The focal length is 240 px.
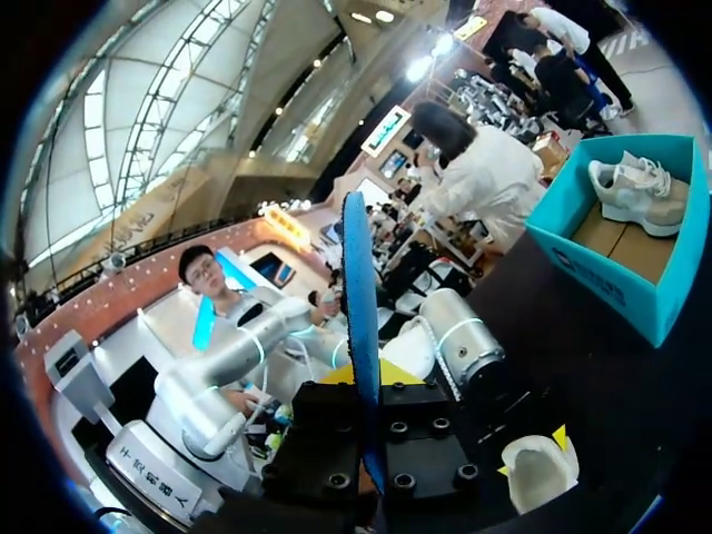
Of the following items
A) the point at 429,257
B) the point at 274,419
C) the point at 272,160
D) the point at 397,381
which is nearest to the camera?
the point at 397,381

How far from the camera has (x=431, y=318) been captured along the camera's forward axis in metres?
0.426

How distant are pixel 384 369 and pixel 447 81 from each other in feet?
21.926

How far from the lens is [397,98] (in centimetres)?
536.7

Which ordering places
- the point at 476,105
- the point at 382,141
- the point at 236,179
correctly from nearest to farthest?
the point at 476,105 → the point at 236,179 → the point at 382,141

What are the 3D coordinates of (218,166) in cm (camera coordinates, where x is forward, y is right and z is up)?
(387.5, -330.1, 231.5)

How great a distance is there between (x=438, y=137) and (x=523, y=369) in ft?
2.785

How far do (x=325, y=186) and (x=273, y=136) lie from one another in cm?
273.7

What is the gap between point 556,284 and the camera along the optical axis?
0.404 metres

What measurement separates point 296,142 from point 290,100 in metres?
1.338

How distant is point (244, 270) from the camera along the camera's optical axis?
125.8cm

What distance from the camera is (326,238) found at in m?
5.952

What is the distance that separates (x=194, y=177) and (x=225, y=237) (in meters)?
1.557

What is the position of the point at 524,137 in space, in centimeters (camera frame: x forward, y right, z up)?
(256.8, 234.0, 208.7)

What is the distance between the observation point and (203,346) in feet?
4.961

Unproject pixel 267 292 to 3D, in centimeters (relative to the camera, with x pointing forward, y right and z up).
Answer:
(100.9, -48.2, -8.5)

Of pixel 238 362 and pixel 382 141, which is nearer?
pixel 238 362

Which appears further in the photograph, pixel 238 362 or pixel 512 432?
pixel 238 362

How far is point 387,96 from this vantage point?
5385mm

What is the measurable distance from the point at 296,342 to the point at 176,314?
2677 millimetres

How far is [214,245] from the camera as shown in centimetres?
344.7

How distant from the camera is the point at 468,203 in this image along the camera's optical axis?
2.954ft

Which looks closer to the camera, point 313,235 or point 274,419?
point 274,419
